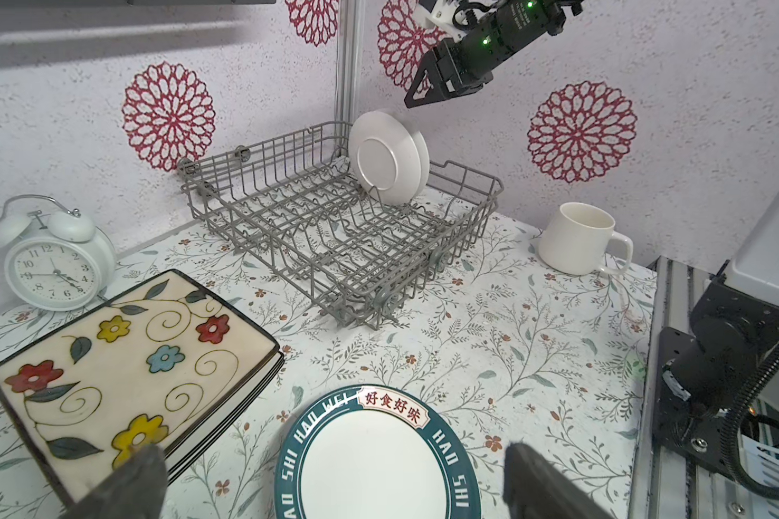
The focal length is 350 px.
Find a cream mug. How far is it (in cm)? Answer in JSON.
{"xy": [575, 239], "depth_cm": 57.8}
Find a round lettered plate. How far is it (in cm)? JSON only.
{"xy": [378, 505], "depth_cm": 32.0}
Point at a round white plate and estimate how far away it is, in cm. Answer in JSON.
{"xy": [424, 162], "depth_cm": 66.8}
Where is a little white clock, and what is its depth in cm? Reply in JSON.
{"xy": [61, 255], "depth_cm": 44.8}
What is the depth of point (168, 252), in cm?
60.3
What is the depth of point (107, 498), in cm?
6.5
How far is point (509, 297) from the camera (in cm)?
55.2
